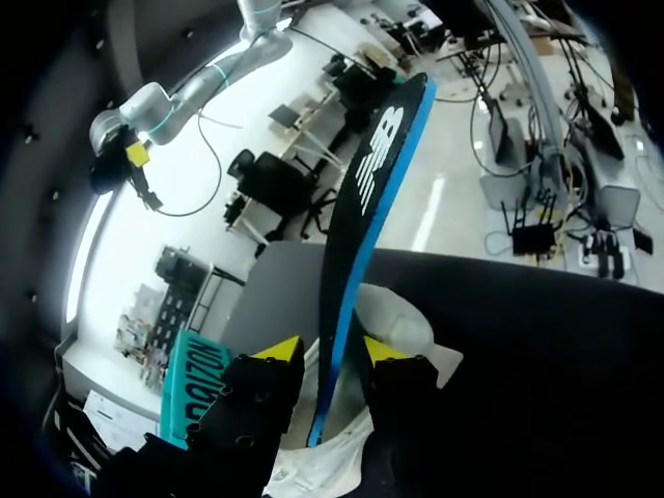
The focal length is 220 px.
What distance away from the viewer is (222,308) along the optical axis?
272.5 centimetres

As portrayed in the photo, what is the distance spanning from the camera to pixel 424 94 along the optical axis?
0.207ft

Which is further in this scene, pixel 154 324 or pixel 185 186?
pixel 185 186

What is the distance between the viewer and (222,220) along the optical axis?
2576 mm

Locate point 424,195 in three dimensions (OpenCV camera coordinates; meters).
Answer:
(0.634, -0.408, 1.379)

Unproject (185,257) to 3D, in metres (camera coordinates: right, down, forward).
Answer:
(-1.669, 0.034, 2.076)

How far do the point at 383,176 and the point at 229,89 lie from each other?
11.864ft

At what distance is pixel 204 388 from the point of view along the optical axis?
330mm

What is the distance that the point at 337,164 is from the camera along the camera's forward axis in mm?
2680

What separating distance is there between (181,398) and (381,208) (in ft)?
1.43

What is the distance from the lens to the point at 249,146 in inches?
103.25

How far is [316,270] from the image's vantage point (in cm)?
40.6

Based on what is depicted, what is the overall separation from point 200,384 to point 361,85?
3.17m

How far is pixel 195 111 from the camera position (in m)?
0.39

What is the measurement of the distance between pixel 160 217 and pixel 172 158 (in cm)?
79.1

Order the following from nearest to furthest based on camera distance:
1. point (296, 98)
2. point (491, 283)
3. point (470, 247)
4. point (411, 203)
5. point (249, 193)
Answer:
point (491, 283) < point (470, 247) < point (411, 203) < point (249, 193) < point (296, 98)

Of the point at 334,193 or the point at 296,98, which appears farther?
the point at 296,98

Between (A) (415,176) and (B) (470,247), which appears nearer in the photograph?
(B) (470,247)

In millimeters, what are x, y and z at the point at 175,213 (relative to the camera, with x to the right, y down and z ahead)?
(-1989, -528, 2226)

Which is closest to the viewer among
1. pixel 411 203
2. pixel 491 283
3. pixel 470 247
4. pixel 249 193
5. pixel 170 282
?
pixel 491 283

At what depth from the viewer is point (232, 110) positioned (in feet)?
7.83

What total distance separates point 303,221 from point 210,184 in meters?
1.35

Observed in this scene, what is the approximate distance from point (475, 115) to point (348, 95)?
169.8cm
